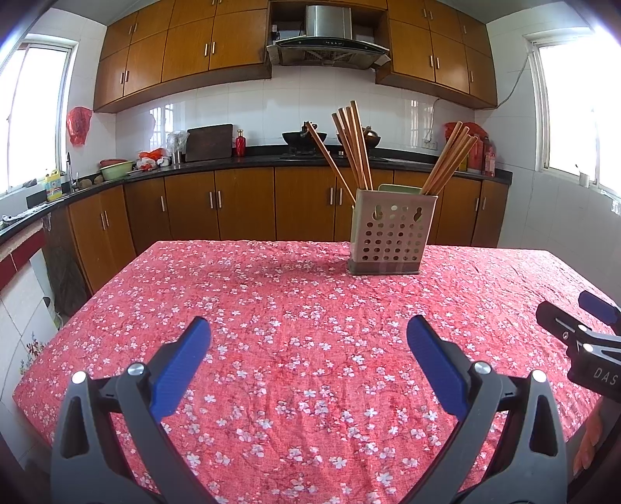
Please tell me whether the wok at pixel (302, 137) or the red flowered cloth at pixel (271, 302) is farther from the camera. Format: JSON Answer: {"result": "wok"}
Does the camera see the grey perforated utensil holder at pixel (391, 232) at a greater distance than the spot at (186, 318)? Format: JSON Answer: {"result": true}
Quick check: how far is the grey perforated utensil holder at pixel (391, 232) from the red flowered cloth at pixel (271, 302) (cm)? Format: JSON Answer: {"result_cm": 20.7}
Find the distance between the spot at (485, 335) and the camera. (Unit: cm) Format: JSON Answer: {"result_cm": 23.4}
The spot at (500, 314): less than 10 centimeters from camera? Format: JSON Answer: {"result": false}
